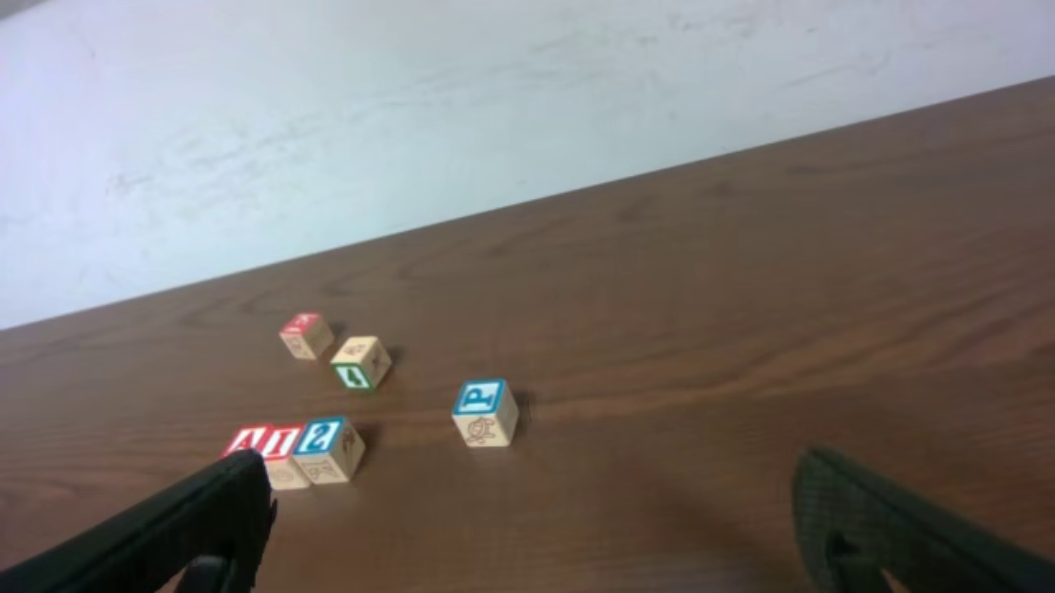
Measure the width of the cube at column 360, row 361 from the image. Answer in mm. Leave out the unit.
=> 40
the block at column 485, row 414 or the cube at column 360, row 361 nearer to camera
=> block
